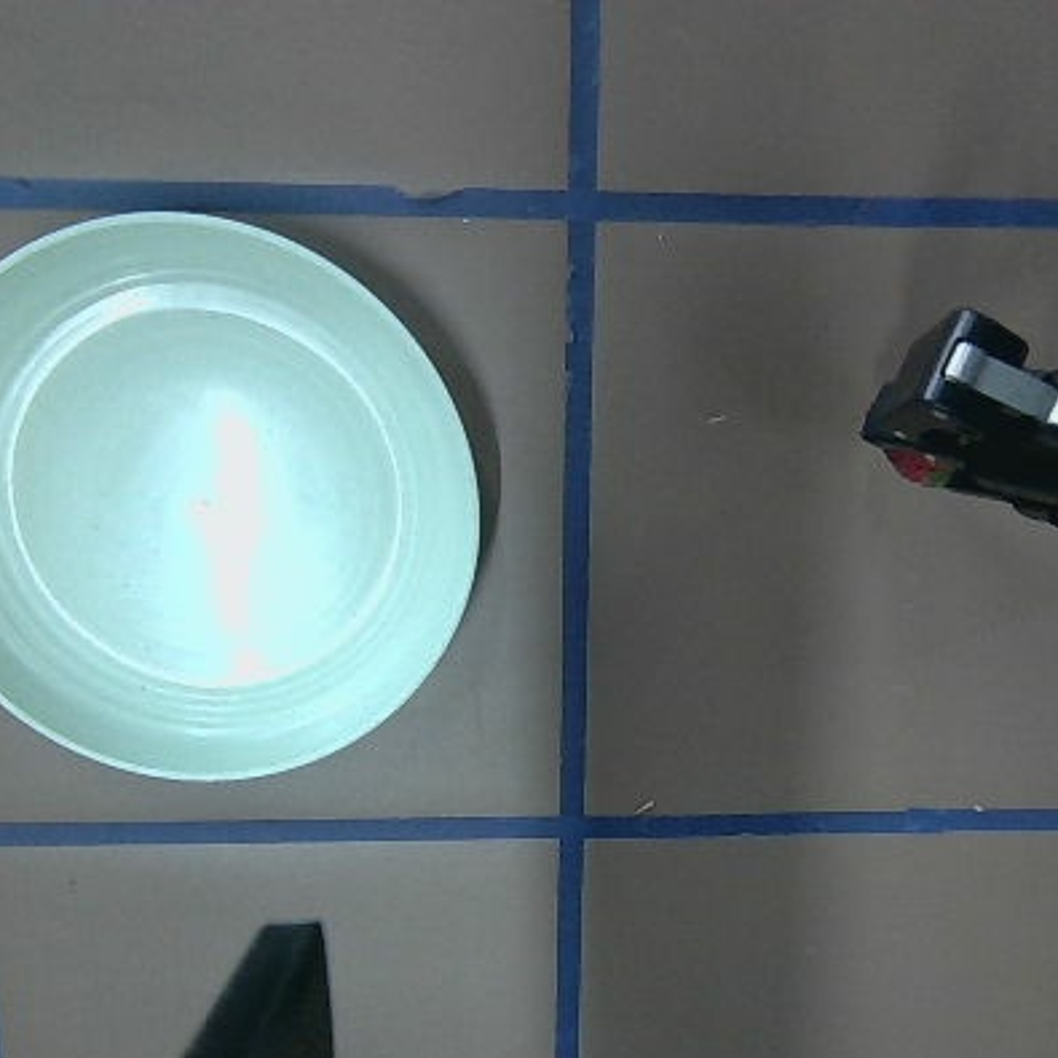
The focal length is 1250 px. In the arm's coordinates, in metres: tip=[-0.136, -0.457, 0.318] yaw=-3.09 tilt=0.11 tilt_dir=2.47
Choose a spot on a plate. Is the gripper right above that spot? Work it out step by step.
Plate: pixel (186, 496)
Spot straight below the gripper: (590, 508)
Error right in the image ≈ -0.145 m
Error up in the image ≈ 0.010 m
Image right, in the arm's axes = (cos(yaw), sin(yaw)) = (cos(-3.09), sin(-3.09)) = (-0.999, -0.052)
Image up, in the arm's axes = (-sin(yaw), cos(yaw)) = (0.052, -0.999)
Move = error right × image right + error up × image up = -0.145 × (-0.999, -0.052) + 0.010 × (0.052, -0.999) = (0.145, -0.002) m
Target = tip + move = (-0.136, -0.457) + (0.145, -0.002) = (0.009, -0.459) m
Distance to move = √(0.145² + (-0.002)²) = 0.145 m
Lined up (within 0.02 m)? 0.145 ≥ 0.02, so no
